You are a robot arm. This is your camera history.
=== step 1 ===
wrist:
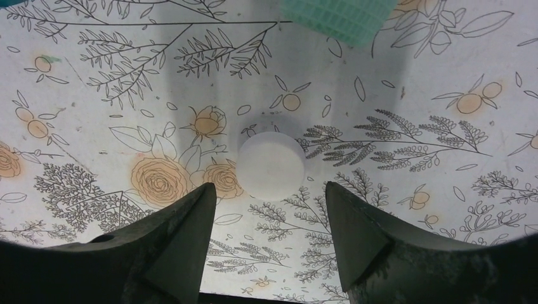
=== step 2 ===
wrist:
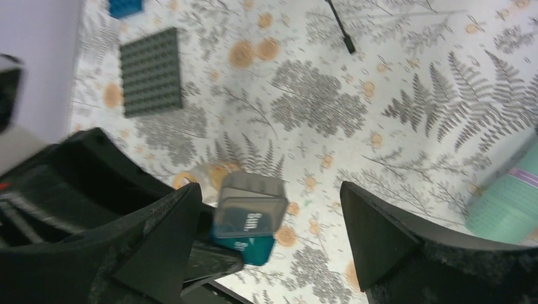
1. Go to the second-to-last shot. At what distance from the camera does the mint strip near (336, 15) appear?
0.087 m
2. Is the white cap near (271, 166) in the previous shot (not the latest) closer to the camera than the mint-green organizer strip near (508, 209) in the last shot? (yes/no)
yes
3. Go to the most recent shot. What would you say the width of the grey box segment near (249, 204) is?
0.038 m
